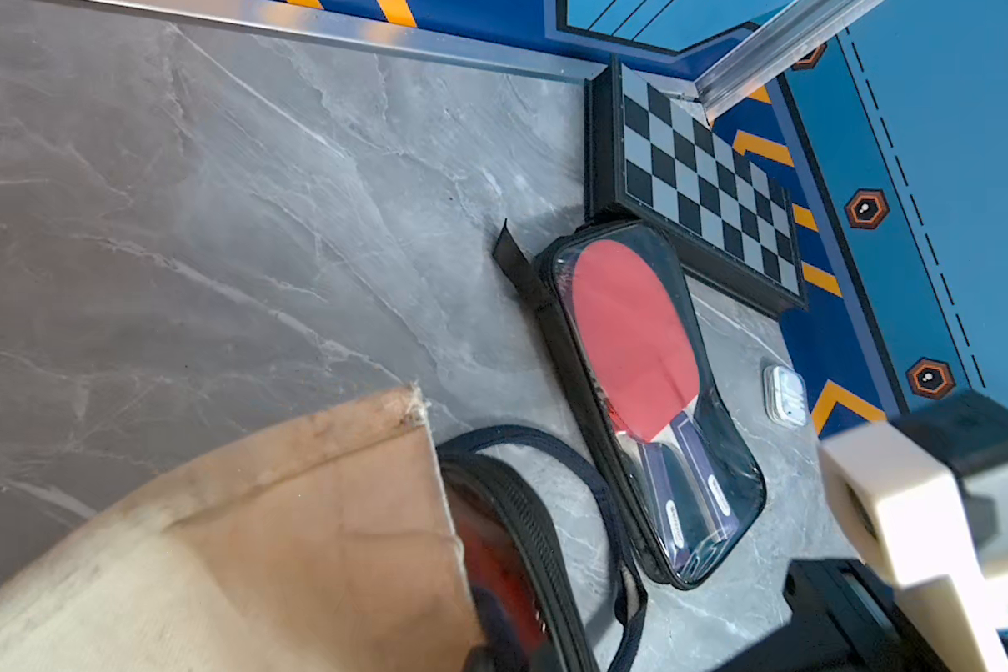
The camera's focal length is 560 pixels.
length estimate for the dark pouch at (601, 292) - 29 cm.
the dark pouch at (601, 292) camera depth - 46 cm.
proximity winner the strap at (518, 434) vs the chequered board - The strap.
